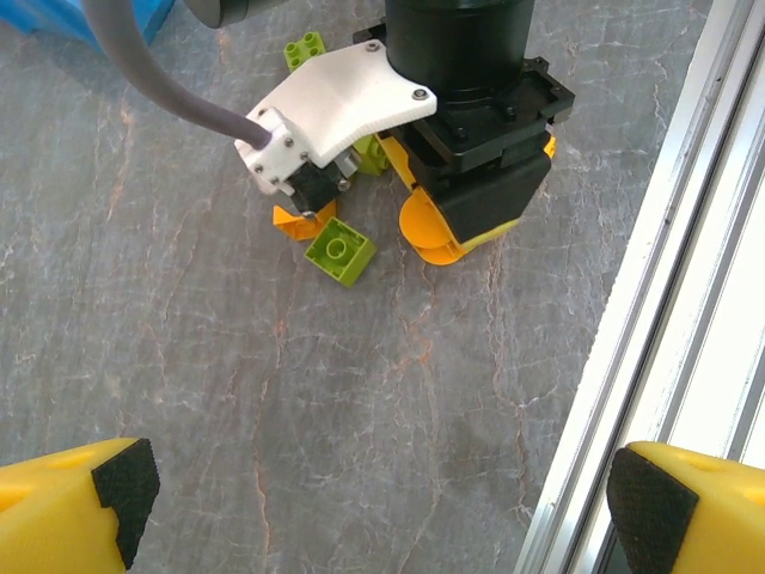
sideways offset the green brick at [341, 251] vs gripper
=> 0.028 m to the left
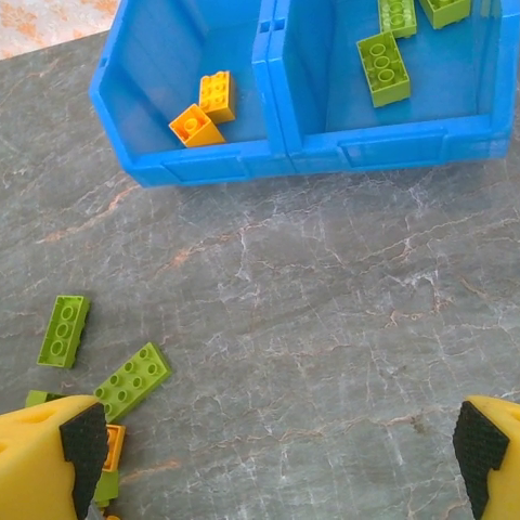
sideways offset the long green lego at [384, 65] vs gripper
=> 0.092 m to the right
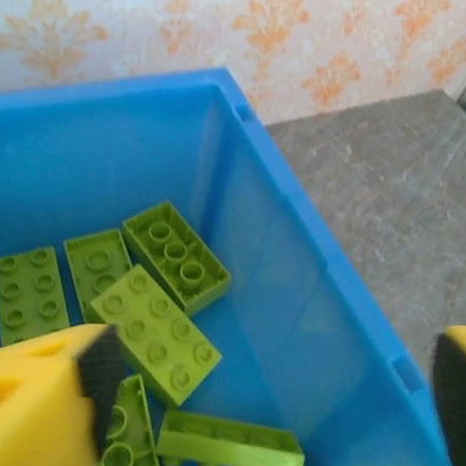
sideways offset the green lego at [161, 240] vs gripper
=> 0.066 m to the left
